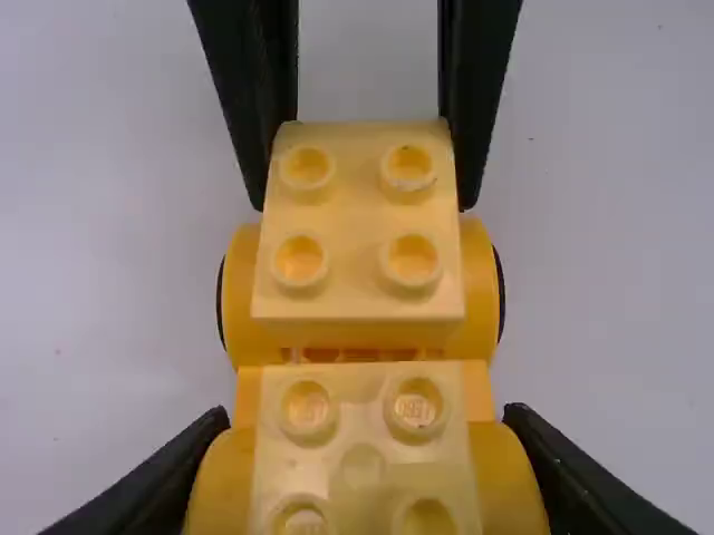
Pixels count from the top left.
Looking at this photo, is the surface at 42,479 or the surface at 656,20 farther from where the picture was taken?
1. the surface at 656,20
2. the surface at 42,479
1. the surface at 656,20

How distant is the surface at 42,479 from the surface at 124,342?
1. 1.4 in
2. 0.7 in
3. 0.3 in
1. 1.4 in

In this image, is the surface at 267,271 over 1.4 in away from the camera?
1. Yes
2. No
1. Yes

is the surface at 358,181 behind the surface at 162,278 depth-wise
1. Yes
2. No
2. No

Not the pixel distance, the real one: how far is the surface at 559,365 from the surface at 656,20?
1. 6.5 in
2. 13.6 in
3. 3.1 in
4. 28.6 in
1. 6.5 in

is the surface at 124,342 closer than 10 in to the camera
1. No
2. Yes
2. Yes

